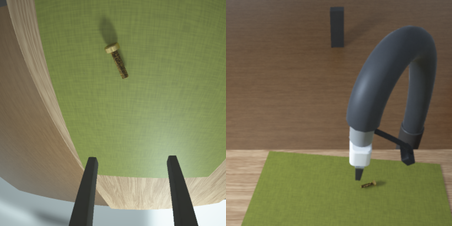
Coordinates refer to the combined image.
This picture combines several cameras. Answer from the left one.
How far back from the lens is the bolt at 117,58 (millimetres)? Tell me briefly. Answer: Roughly 184 mm.
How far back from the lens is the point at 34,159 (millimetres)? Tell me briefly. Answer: Roughly 2299 mm.
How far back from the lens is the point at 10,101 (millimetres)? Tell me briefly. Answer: Roughly 1431 mm.
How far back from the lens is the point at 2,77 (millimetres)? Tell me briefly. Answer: Roughly 1219 mm.
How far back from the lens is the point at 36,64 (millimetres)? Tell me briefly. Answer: Roughly 217 mm.
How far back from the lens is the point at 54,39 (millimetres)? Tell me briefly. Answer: Roughly 186 mm.
